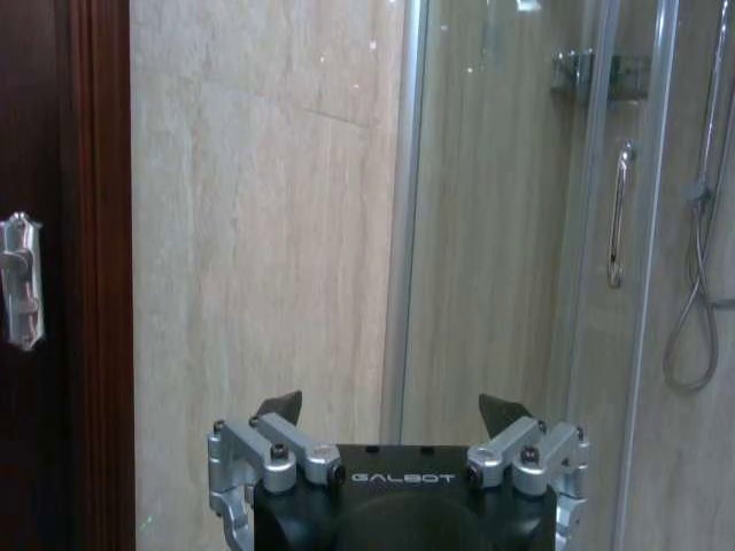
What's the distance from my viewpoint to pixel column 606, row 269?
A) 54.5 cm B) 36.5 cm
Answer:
A
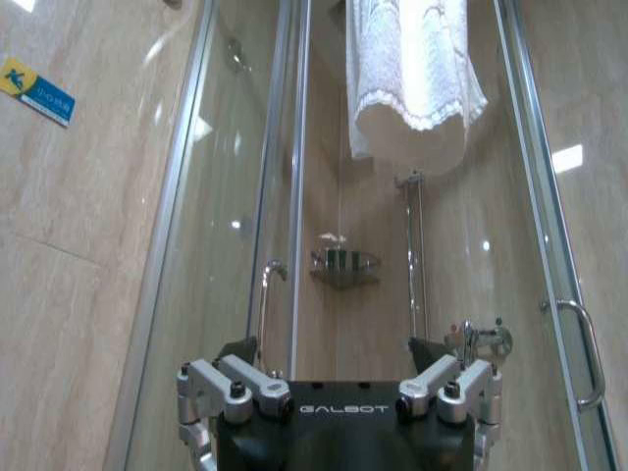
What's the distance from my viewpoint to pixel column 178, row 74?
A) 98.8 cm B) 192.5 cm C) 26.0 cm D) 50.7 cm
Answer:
A
